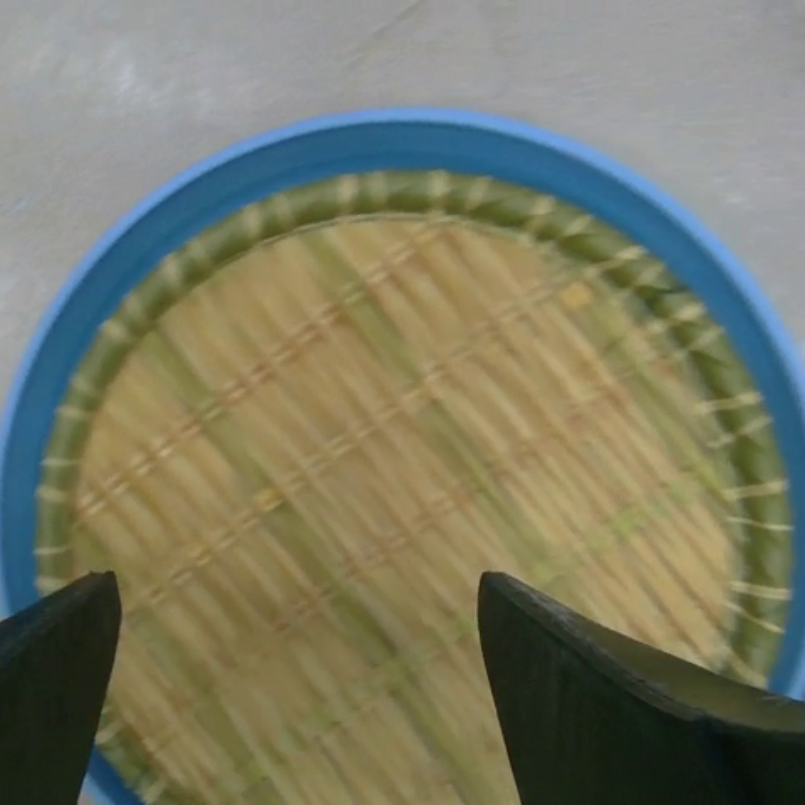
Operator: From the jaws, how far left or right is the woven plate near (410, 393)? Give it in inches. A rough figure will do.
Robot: right: 1 inch
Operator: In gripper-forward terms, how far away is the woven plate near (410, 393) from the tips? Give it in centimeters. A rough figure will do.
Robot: 6 centimeters
